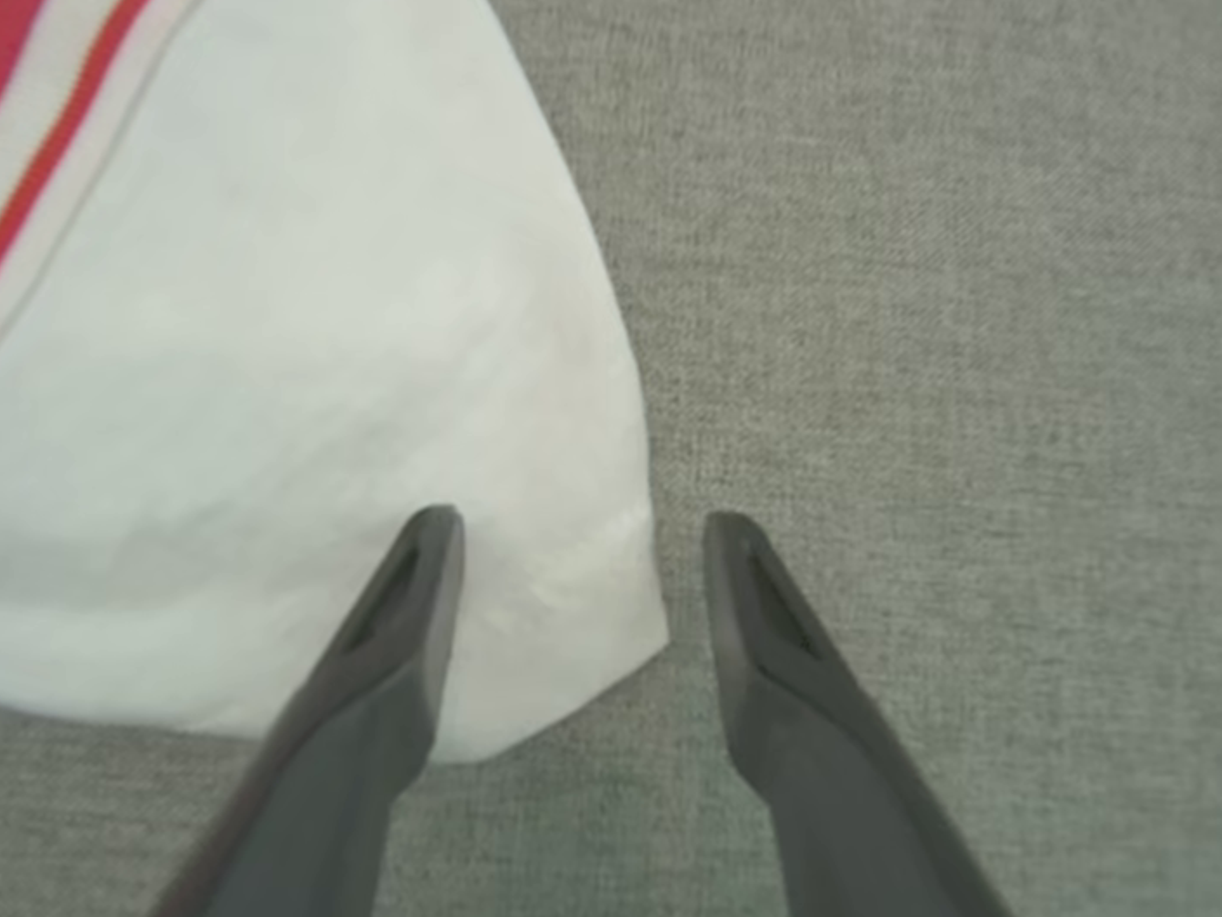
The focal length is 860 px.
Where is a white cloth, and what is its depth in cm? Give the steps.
Location: (308, 355)
Edges: (71, 225), (661, 614)
Span in the image = √((661 - 71)² + (614 - 225)²) = 707 px
True span ≈ 10.3 cm
Depth = focal length × true span / span in the image = 860 × 10.3 / 707 = 12.5 cm
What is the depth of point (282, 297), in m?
0.123
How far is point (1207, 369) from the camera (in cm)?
12.8
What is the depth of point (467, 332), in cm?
12.2
